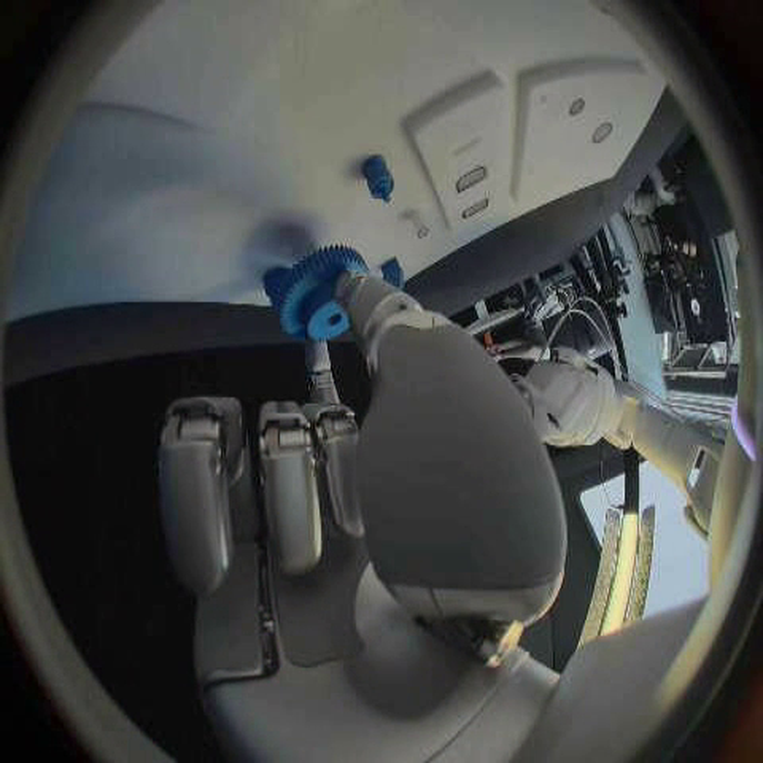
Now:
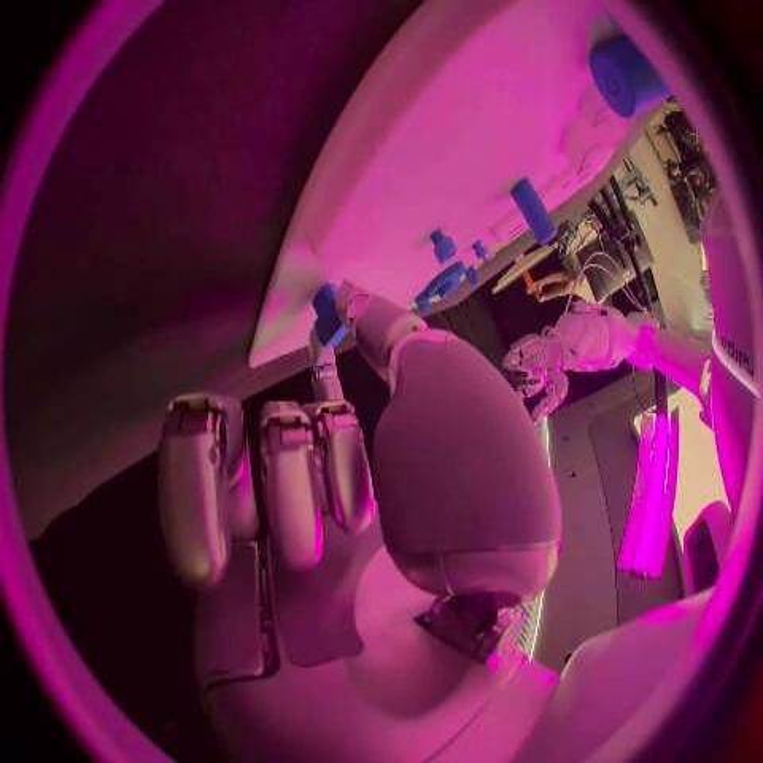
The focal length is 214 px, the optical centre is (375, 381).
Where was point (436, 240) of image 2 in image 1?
moved
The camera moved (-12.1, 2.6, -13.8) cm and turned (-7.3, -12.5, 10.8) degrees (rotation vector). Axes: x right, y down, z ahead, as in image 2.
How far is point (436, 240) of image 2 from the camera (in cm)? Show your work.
Match in image 1: it moved, so can't triangulate
Depth by eye: about 11.0 cm
